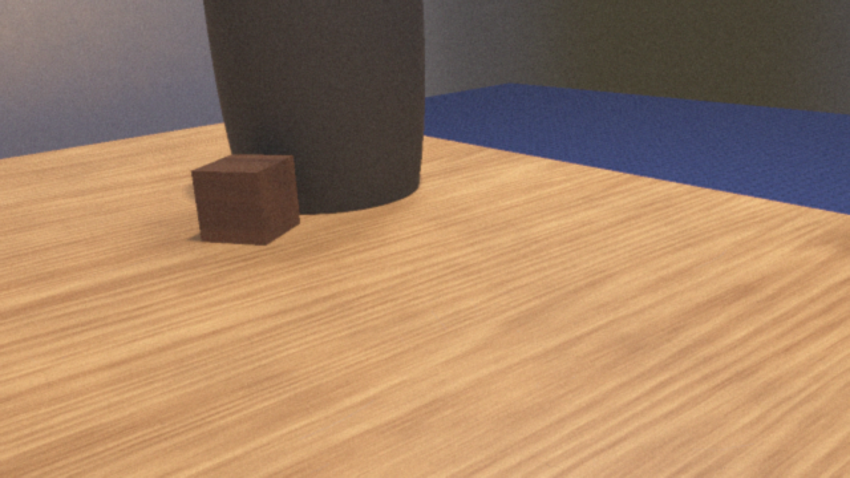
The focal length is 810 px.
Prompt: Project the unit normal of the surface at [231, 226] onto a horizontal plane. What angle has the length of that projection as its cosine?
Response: 0°

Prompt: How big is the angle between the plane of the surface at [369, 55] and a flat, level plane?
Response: 88°

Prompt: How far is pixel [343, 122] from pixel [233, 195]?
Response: 7.0 cm

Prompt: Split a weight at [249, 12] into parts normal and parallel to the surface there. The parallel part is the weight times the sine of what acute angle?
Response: 90°

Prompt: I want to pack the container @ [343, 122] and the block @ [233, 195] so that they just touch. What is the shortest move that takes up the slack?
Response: 1.0 cm

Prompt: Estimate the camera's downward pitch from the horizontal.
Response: 18°

